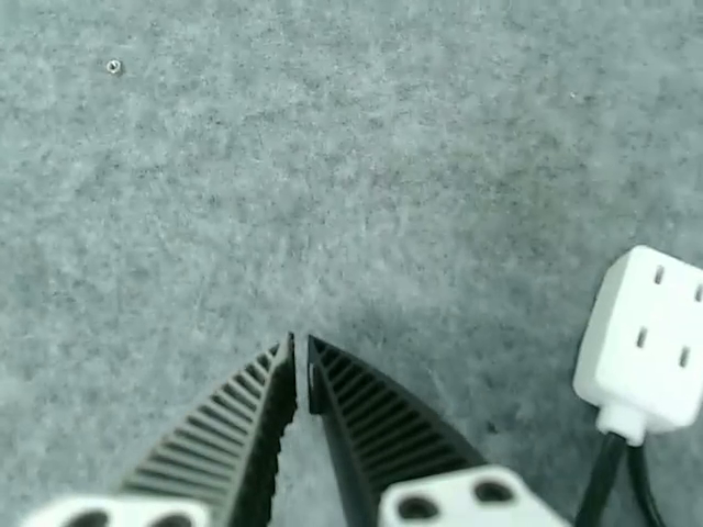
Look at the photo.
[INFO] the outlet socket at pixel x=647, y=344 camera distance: 14.1cm
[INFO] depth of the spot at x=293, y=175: 17.8cm
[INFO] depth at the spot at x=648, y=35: 19.7cm
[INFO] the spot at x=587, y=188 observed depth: 17.8cm
